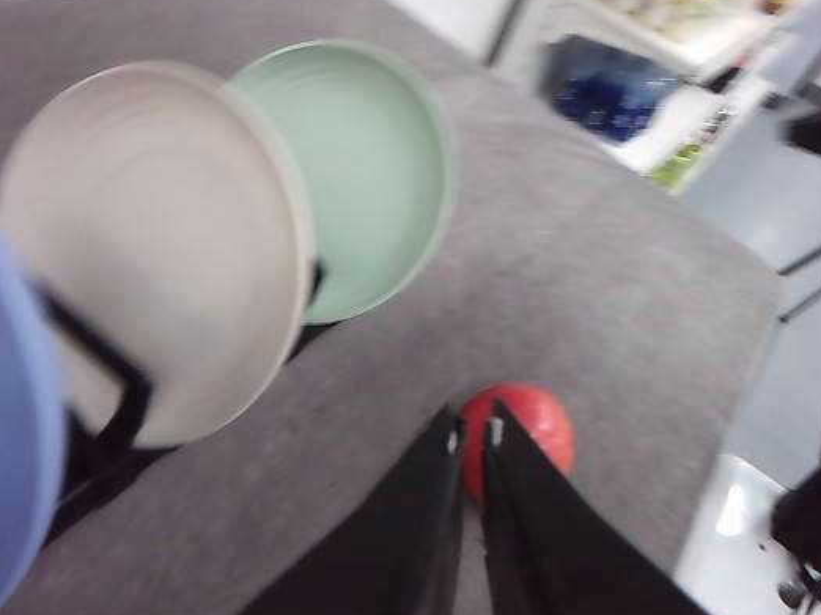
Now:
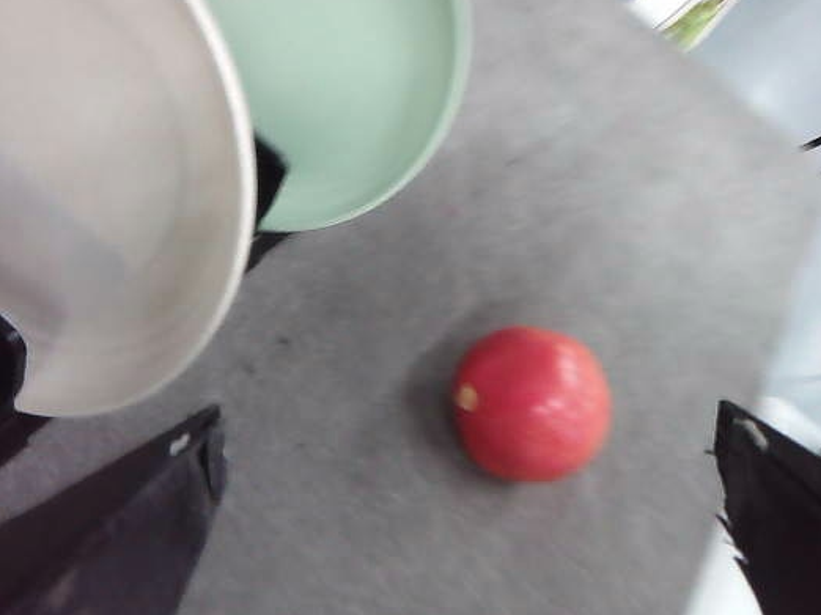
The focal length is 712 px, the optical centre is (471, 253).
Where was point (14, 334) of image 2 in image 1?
[144, 381]
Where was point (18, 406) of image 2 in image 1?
[135, 444]
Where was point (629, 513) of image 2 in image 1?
hidden
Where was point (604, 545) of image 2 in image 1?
hidden
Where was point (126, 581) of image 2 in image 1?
on the gripper
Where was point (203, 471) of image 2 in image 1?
on the gripper
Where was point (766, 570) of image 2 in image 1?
on the gripper
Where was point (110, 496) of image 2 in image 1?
on the gripper
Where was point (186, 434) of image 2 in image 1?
on the gripper
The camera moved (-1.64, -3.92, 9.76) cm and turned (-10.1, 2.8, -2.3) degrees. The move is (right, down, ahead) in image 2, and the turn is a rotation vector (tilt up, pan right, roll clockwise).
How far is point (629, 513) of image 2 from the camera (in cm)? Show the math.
In image 1: hidden, so can't triangulate
Depth by eye ≈ 43.6 cm
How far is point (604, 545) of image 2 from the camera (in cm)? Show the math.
In image 1: hidden, so can't triangulate
Depth by eye ≈ 41.4 cm
